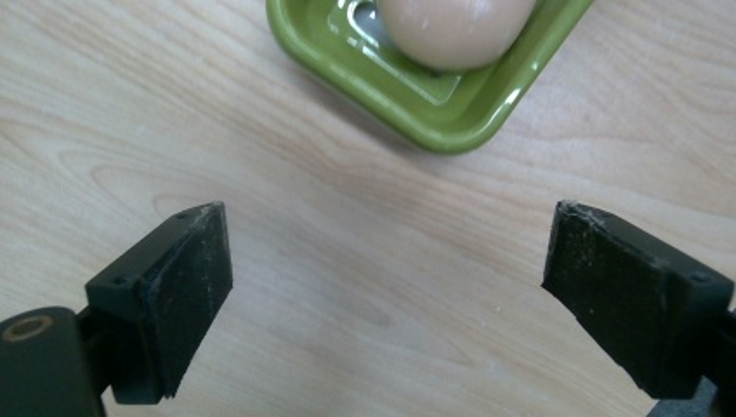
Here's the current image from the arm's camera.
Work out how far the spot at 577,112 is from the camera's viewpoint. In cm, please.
16.5 cm from the camera.

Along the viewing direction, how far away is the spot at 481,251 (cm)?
Somewhere near 18.0 cm.

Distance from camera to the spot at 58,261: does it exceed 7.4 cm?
yes

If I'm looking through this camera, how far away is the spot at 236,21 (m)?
Looks like 0.157 m.

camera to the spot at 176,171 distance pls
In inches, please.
It's 6.7 in away.

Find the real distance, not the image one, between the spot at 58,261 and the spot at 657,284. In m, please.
Approximately 0.232 m.

